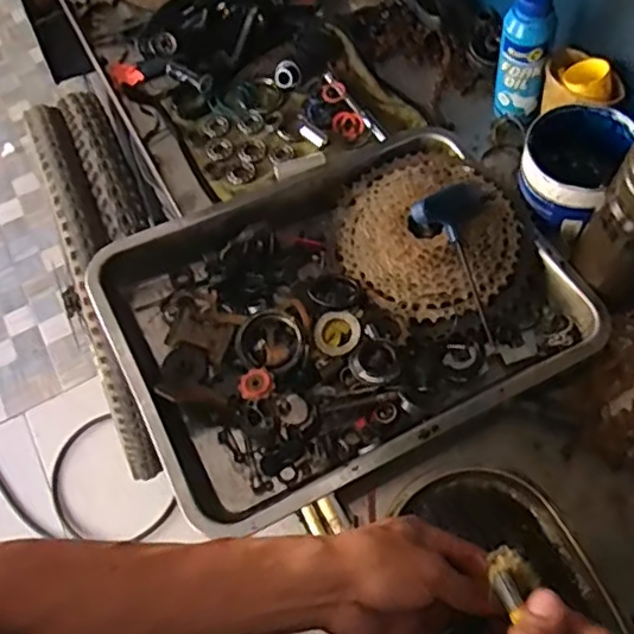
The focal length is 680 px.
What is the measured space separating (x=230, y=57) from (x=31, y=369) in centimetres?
107.3

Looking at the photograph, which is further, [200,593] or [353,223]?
[353,223]

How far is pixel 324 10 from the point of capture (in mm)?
823

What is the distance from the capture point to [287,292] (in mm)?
644

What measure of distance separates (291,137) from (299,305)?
231 mm

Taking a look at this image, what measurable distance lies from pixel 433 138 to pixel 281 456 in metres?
0.360

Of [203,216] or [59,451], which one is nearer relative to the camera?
[203,216]

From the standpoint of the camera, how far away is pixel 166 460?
525mm

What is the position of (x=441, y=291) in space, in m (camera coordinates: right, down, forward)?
(0.112, -0.023, 0.614)

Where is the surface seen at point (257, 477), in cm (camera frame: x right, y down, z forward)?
(-4.9, 13.1, 55.3)

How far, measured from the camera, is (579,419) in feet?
1.940

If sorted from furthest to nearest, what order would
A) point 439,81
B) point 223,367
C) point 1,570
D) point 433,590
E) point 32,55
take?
point 32,55, point 439,81, point 223,367, point 433,590, point 1,570

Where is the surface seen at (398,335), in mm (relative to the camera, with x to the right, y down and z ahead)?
(74, 17, 616)

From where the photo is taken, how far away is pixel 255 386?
0.573 m

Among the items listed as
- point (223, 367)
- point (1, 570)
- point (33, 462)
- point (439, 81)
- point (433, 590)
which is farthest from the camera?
point (33, 462)

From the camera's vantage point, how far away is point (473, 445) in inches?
23.23

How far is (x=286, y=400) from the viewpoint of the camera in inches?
23.36

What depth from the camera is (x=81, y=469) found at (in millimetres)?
1485

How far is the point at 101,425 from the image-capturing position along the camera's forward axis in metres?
1.511

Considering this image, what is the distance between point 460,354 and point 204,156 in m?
0.359

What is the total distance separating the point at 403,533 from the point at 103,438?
3.884ft

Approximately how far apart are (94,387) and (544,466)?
3.874ft
